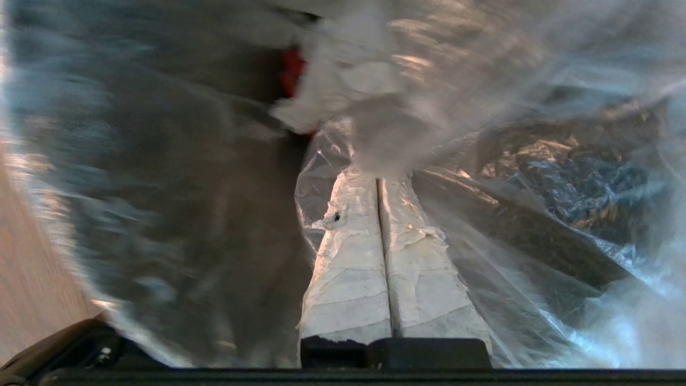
1. Quick one: pixel (x=84, y=251) or pixel (x=53, y=277), which is farther out from the camera?
pixel (x=53, y=277)
2. How much distance separates the camera from pixel (x=36, y=120), in inches?
approximately 4.6 inches
3. Need depth of pixel (x=60, y=273) from the camera. I need it in inches.
approximately 25.4 inches
4. What depth does the camera see pixel (x=58, y=290) at, in inches?
approximately 26.3 inches
5. Pixel (x=62, y=219) vs pixel (x=67, y=348): is the first one nearer the camera? Reply YES or NO.
YES
6. Compute the norm of the vector from pixel (x=67, y=348) to pixel (x=58, y=290). I need it in inches.
approximately 16.5 inches
